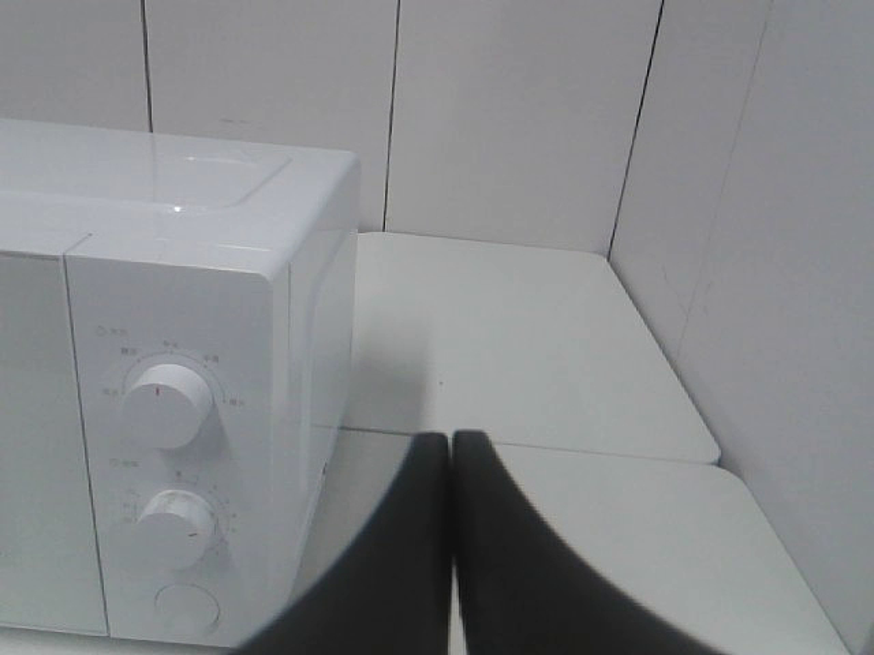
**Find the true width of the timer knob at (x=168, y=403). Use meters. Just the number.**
0.035

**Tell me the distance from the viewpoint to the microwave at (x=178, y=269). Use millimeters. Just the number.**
292

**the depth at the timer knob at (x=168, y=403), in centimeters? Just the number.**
30.7

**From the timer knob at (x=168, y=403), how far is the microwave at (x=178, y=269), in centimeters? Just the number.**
6.2

